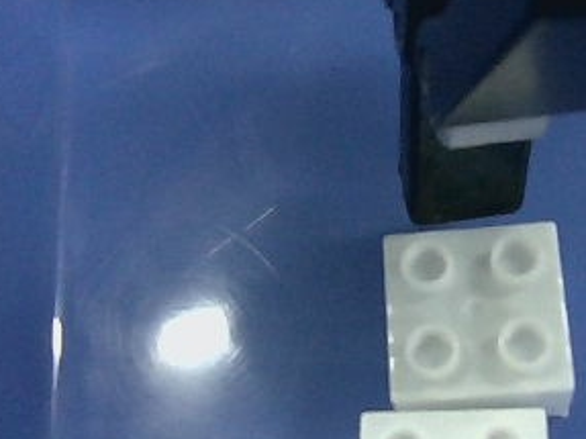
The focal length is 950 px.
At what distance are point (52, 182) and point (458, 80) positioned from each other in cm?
13.3

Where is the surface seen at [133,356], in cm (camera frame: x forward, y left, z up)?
(19.6, 3.2, -2.8)

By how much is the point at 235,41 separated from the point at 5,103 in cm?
5.2

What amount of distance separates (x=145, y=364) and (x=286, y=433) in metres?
0.033

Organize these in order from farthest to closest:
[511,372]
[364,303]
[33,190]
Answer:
[33,190]
[364,303]
[511,372]

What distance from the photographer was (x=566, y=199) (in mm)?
192

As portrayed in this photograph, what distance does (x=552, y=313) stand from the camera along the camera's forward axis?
161mm

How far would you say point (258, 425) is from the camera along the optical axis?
18.4 centimetres

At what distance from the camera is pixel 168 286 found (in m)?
0.201

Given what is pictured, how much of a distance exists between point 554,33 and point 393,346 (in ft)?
0.302

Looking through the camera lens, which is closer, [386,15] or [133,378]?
[133,378]

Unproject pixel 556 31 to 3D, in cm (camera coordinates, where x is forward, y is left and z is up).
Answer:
(7.9, -2.2, 1.6)

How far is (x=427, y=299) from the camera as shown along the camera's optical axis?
16.6 centimetres

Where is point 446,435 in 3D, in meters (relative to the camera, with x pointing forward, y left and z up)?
(0.156, -0.025, -0.036)

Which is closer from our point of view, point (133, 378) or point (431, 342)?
point (431, 342)

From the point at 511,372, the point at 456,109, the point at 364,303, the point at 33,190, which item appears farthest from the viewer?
the point at 33,190

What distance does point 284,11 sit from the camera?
8.86 inches

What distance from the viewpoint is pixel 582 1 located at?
0.074 meters

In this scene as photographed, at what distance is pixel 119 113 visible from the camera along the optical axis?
0.222 meters

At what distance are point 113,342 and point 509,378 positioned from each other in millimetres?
83

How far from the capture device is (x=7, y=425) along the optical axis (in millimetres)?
187

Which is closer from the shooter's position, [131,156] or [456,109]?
[456,109]

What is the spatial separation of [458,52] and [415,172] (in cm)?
6.7
